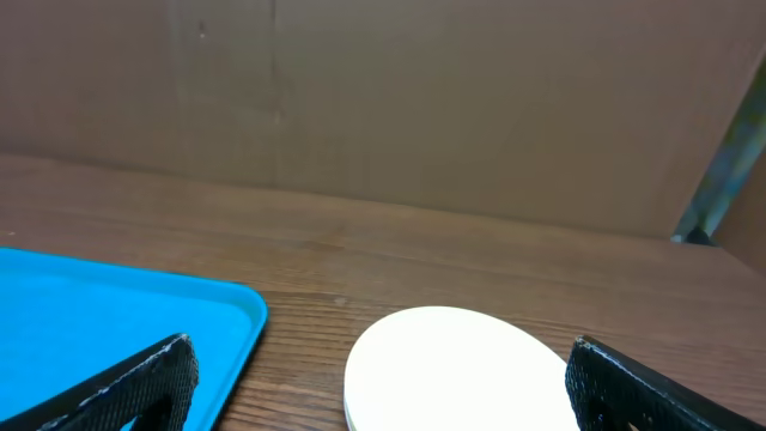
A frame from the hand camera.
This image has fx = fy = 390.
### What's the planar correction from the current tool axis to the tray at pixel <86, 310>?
26.2 cm to the left, then 14.9 cm down

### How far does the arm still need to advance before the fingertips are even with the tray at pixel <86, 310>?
~20.1 cm

